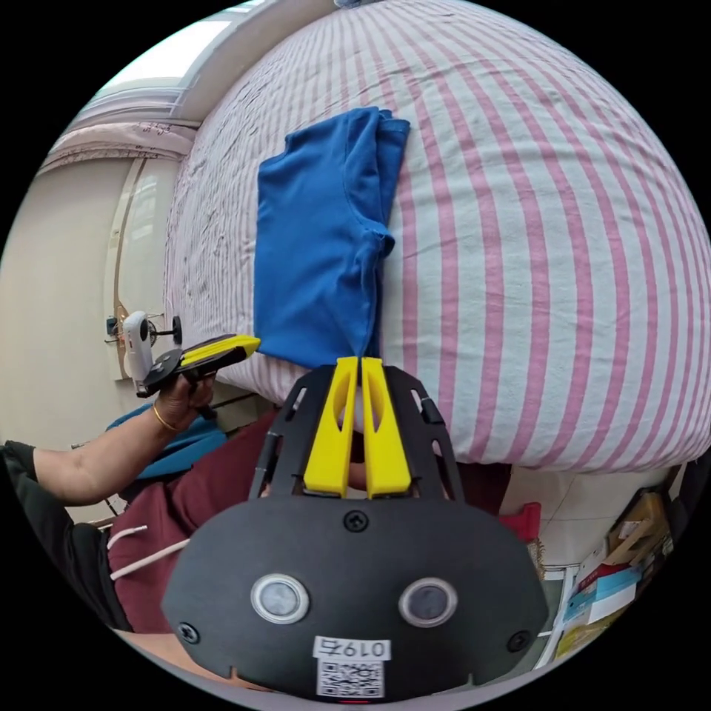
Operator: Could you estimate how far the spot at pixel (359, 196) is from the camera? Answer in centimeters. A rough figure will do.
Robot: Roughly 22 centimeters from the viewpoint.
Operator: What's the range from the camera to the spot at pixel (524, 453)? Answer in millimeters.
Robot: Close to 177 millimeters.
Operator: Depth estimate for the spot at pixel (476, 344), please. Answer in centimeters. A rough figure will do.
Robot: Looks like 19 centimeters.
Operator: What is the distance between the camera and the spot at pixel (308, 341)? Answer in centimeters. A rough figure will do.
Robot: I'd say 31 centimeters.
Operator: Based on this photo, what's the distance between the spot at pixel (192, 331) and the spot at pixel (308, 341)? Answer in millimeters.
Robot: roughly 1093 millimeters
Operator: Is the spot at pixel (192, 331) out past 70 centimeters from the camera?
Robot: yes
